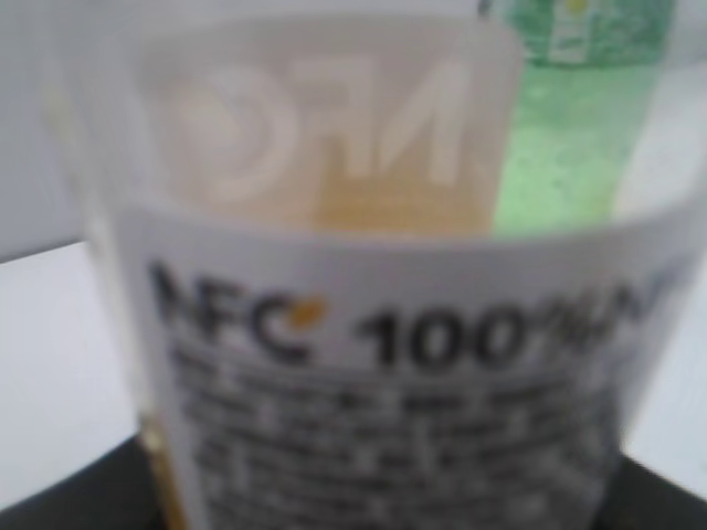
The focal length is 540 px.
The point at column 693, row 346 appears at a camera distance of 19.8 cm.
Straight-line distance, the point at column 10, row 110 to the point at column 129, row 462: 20.8 cm.
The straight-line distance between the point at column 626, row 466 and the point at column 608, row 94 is 11.6 cm.
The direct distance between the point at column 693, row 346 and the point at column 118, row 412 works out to 19.9 cm.
